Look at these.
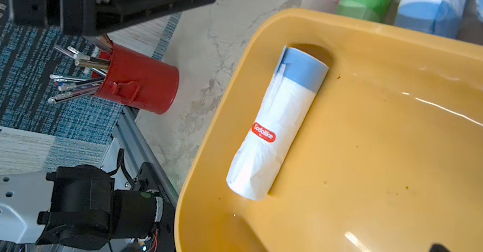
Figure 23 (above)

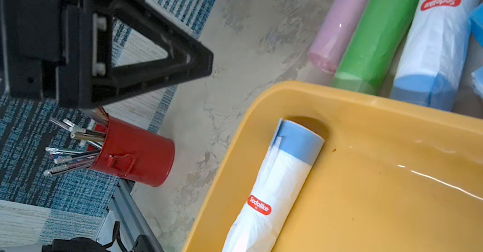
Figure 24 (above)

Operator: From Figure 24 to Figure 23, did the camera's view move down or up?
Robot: Down
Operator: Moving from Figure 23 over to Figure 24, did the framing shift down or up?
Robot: Up
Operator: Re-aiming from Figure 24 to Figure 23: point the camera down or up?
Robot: Down
